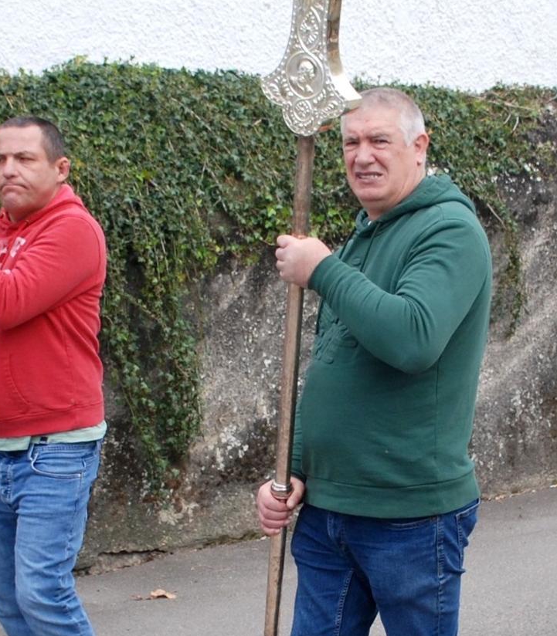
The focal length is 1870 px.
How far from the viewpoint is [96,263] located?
16.3ft

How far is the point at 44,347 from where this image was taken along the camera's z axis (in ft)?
16.1

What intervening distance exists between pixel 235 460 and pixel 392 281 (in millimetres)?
3185

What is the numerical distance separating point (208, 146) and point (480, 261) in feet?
9.59

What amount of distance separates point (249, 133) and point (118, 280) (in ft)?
2.59

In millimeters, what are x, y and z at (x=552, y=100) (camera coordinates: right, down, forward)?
(1162, -923, 7945)

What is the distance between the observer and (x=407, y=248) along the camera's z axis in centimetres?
400

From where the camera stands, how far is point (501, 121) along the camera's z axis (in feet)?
25.2

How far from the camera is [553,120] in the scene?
7.88m

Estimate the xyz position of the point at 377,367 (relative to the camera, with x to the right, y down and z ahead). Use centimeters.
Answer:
(21, 11, 405)

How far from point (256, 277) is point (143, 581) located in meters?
1.21

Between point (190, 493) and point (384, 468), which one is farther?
point (190, 493)

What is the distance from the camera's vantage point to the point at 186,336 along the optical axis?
673 centimetres

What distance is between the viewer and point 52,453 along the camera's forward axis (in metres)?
4.92

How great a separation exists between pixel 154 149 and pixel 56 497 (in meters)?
2.08

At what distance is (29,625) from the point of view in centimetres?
491

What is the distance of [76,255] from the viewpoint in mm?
4868

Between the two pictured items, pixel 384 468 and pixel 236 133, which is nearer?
pixel 384 468

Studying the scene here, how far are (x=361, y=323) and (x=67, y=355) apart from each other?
51.4 inches

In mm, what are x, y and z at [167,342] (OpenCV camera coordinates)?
(-393, 87, 6705)
